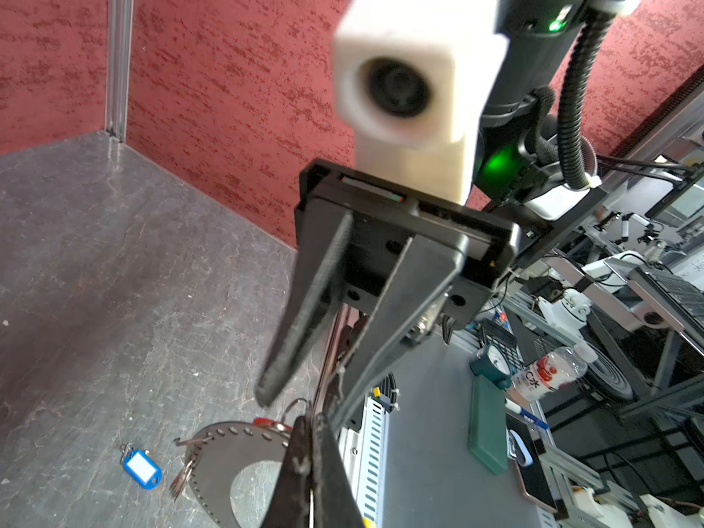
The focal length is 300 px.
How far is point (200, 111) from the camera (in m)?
0.724
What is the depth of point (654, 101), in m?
0.506
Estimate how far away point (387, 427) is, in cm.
53.2
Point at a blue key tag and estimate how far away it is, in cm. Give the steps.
Position in the image: (137, 463)
Edge pixels: (122, 448), (158, 484)
Span in pixels = √((158 − 122)² + (484 − 448)²) = 51 px
True span ≈ 5.9 cm
Distance = focal length × true span / span in pixels = 300 × 5.9 / 51 = 34.7 cm
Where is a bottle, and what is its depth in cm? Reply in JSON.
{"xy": [562, 365], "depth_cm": 66.4}
